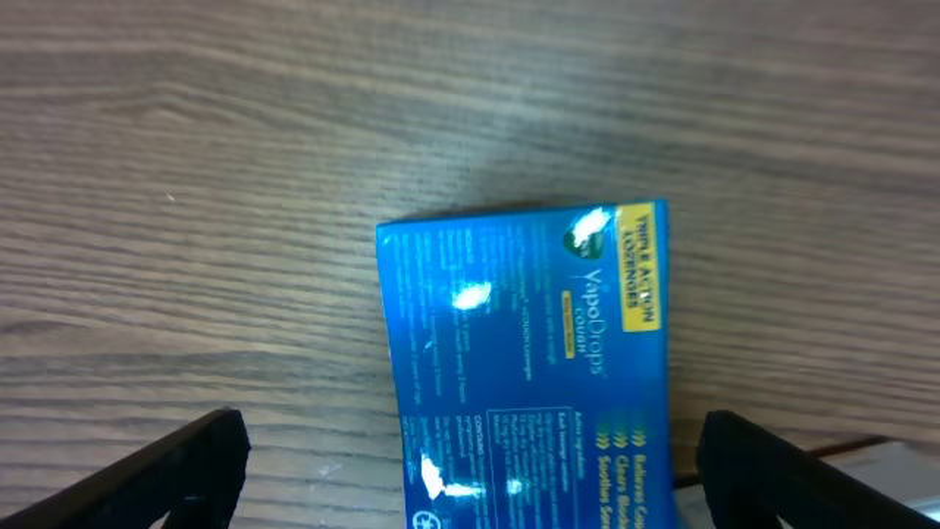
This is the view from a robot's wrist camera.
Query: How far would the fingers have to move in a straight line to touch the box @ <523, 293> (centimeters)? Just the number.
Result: 4.8
